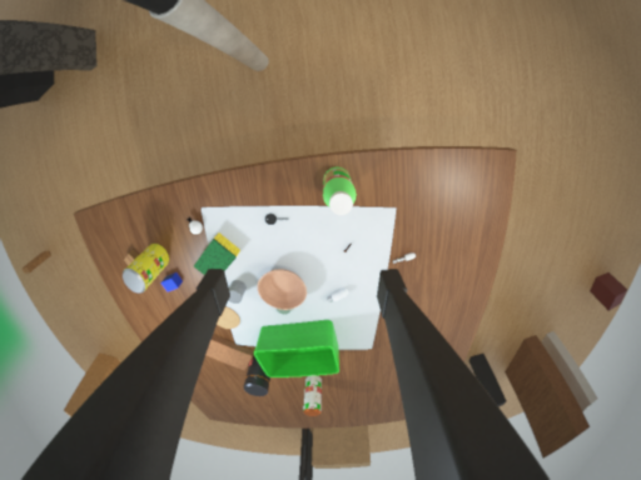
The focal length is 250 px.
1. Which sits closer to the camera, the key at (273, 219) or the bottle at (339, 188), in this frame?
the bottle
2. From the camera, how far is the bulb at (194, 225) in mm? No need to be exact.
around 487 millimeters
3. How far off is the sponge at (217, 255) from whoever took this picture in mm? No need to be exact.
around 504 millimeters
4. The bowl at (282, 289) vs the surface at (112, 129): is the first one nearer the camera? (Y/N)
Y
5. depth from camera for the plug at (406, 258)
I need it in mm. No need to be exact.
around 525 millimeters
6. quick q: the cylinder at (237, 291) under 300 millimeters from the cam? (Y/N)
N
7. What's the camera depth reading for the surface at (383, 385) in mm? No need to be exact.
around 786 millimeters
